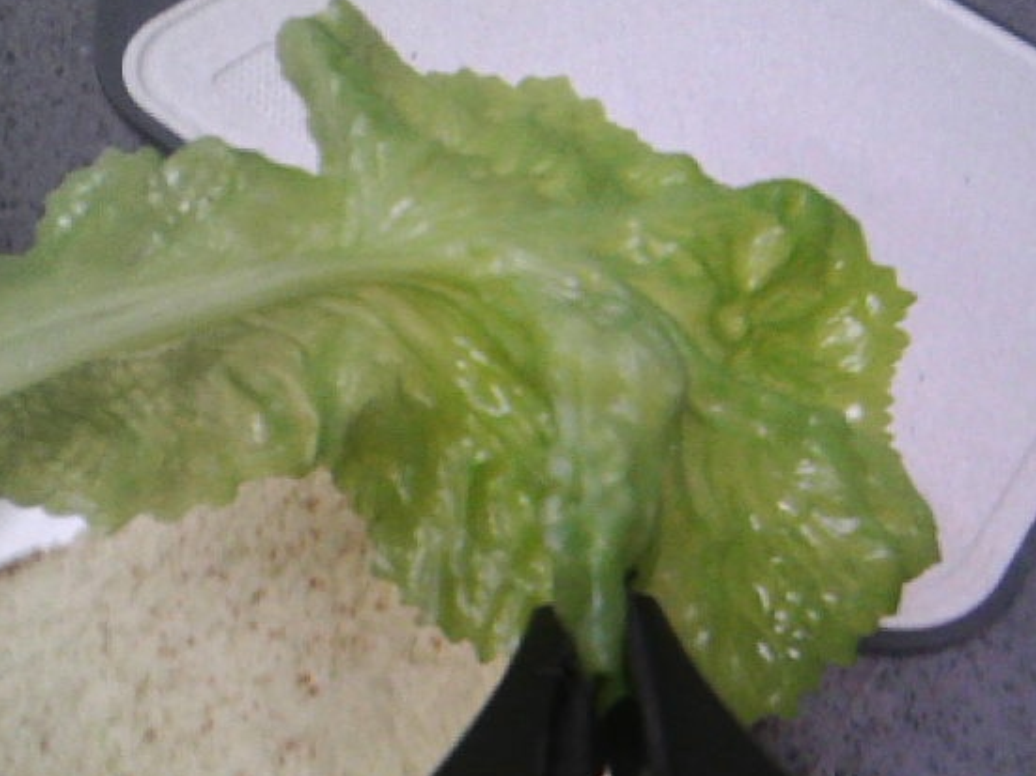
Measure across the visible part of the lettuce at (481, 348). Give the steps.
Real span ≈ 13.3 cm
Endpoints: (47, 211), (911, 485)
Span in the image = sqrt((911 - 47)^2 + (485 - 211)^2) = 906 px
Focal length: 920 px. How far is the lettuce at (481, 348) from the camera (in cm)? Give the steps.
Distance = focal length * real span / span in the image = 920 * 13.3 / 906 = 13.5 cm
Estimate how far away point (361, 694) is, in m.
0.19
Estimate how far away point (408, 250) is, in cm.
13.3
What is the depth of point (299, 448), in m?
0.13
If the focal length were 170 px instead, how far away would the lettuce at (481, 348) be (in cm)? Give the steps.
Distance = focal length * real span / span in the image = 170 * 13.3 / 906 = 2.5 cm
